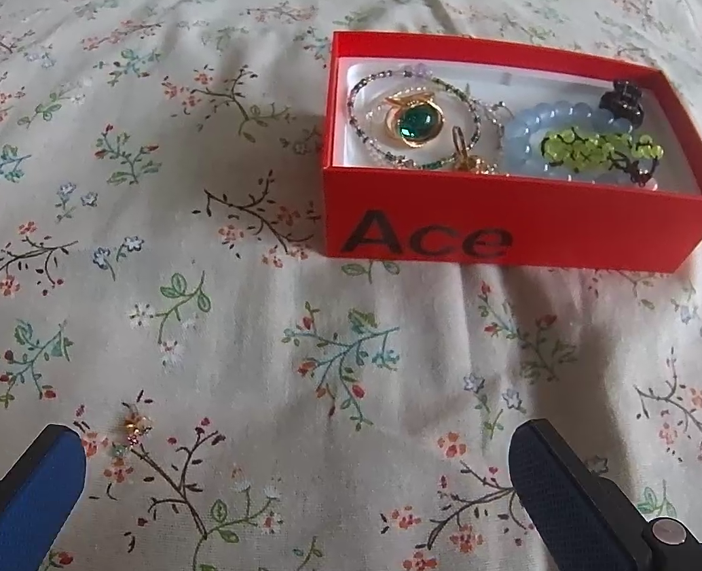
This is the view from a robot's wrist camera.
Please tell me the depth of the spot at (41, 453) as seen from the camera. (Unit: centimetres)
8.3cm
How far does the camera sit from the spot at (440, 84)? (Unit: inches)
8.9in
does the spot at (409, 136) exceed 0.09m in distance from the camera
yes
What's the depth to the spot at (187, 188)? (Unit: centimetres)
22.6cm
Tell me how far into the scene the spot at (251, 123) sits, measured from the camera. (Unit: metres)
0.253m
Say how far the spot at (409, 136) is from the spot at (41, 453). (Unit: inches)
7.1in
